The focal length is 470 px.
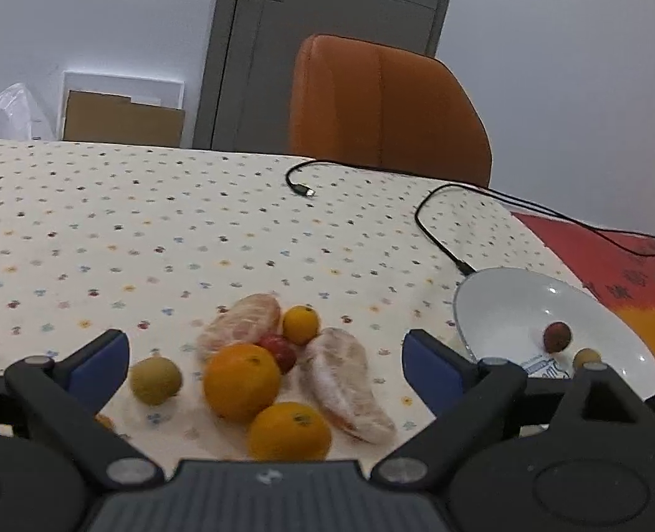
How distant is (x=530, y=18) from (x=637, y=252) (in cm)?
91.1

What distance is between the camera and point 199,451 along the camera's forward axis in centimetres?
21.3

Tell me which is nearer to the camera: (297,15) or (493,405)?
(493,405)

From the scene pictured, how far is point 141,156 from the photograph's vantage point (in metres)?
0.474

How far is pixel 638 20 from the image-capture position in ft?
2.680

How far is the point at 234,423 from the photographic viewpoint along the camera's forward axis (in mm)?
234

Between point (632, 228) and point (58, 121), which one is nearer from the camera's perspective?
point (632, 228)

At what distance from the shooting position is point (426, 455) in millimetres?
69

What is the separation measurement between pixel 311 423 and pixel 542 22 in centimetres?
139.0

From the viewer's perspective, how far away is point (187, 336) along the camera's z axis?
0.911 ft

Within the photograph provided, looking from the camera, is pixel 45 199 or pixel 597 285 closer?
pixel 45 199

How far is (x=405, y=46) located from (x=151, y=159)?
1.500 m

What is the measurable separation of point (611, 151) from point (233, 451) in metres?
1.118

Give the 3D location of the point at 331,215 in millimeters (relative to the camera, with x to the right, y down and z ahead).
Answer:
(4, -51, 466)

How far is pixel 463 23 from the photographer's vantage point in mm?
1521

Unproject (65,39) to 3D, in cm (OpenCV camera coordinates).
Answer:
(-91.5, -79.9, 131.0)

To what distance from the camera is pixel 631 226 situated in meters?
0.914

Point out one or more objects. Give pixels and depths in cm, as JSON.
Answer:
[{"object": "table", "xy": [86, 246], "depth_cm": 32.0}, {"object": "plate", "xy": [510, 308], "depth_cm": 37.2}, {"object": "green-brown fruit", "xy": [155, 380], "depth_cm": 21.8}]
